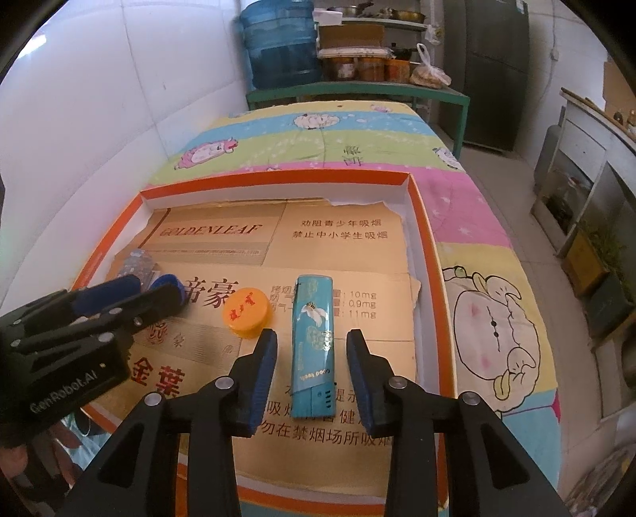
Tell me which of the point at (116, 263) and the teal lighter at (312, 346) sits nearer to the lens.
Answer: That's the teal lighter at (312, 346).
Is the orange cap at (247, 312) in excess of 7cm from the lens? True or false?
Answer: True
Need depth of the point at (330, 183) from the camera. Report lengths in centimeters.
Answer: Estimated at 20.5cm.
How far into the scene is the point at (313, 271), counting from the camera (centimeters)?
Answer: 16.5cm, roughly.
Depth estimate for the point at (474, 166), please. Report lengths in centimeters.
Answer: Estimated at 125.3cm.
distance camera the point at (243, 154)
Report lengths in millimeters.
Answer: The point at (243, 154) sits about 321mm away.
